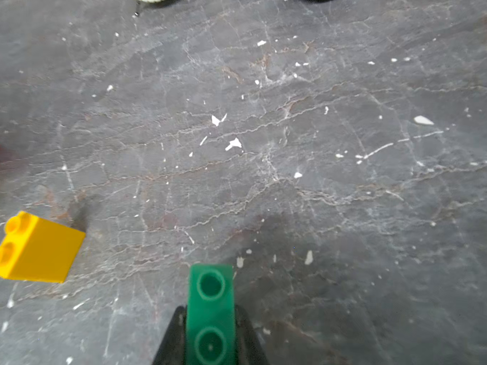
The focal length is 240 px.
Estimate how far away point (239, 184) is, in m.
0.152
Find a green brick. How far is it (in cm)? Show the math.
Location: (211, 323)
Opposite edges: (186, 322), (235, 322)
Span in the image = 235 - 186 = 49 px
True span ≈ 1.4 cm
Distance from the camera = focal length * true span / span in the image = 240 * 1.4 / 49 = 6.9 cm
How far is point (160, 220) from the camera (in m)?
0.156
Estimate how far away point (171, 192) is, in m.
0.162
